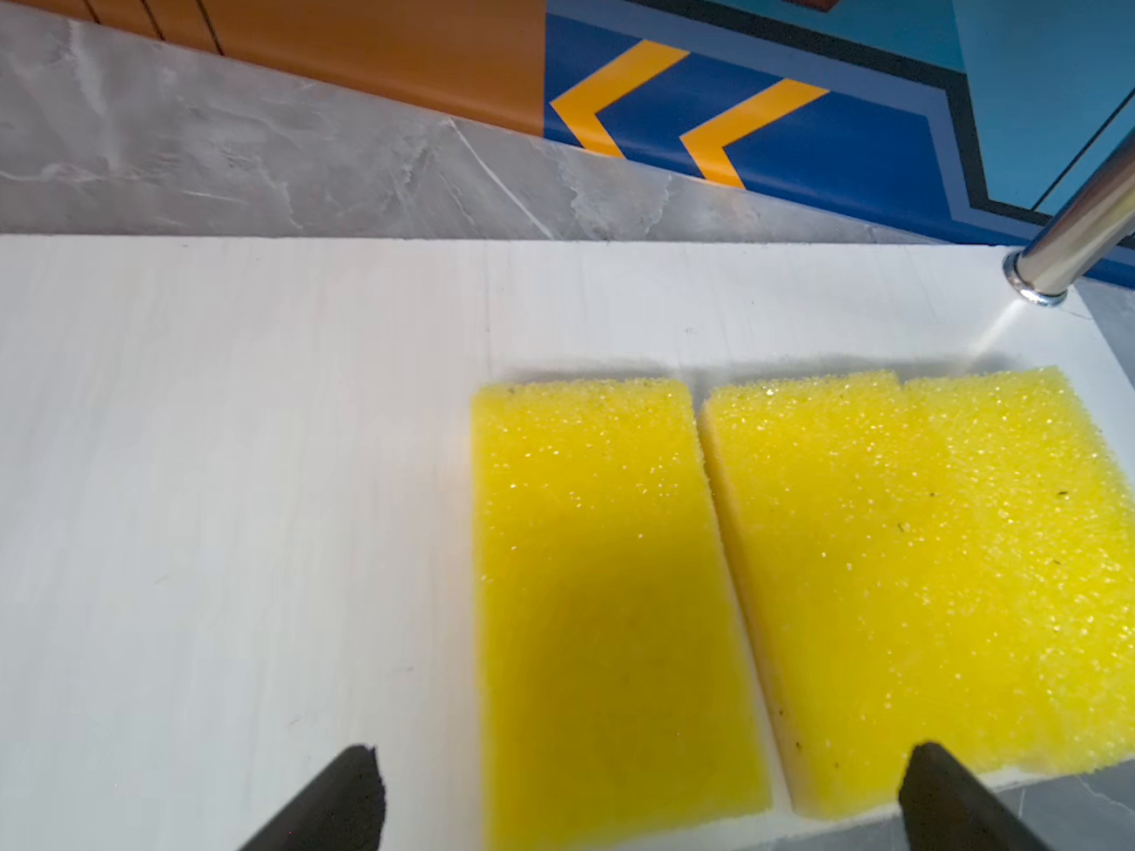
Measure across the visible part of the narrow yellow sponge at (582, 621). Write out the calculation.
Real size ~ 6.6 cm
Edge pixels: (478, 627), (735, 614)
Apparent size = sqrt((735 - 478)**2 + (627 - 614)**2) = 257 px
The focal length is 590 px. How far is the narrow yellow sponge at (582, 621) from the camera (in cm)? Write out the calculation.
Distance from the camera = focal length * real size / apparent size = 590 * 6.6 / 257 = 15.2 cm
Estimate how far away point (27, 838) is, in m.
0.128
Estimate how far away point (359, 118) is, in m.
0.335
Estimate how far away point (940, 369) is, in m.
0.238
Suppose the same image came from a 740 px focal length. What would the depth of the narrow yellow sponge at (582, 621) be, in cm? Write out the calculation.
Distance from the camera = focal length * real size / apparent size = 740 * 6.6 / 257 = 19.0 cm
